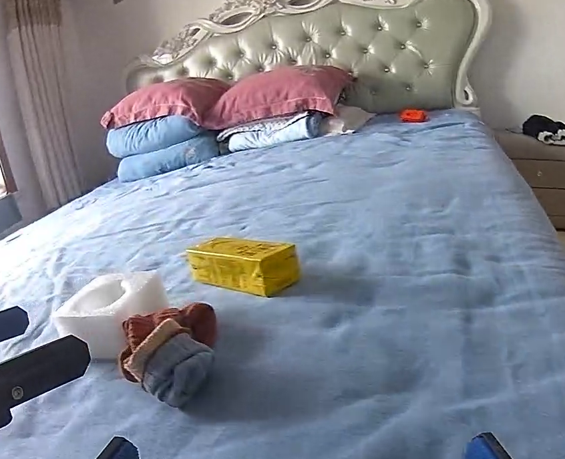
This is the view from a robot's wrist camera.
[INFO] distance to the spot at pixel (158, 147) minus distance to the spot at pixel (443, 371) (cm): 168
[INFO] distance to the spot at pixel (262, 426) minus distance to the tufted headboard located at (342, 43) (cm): -171
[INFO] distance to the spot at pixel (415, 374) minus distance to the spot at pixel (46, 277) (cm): -45
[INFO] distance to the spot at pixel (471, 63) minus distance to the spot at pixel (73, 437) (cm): 152
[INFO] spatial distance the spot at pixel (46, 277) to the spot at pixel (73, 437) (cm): 54
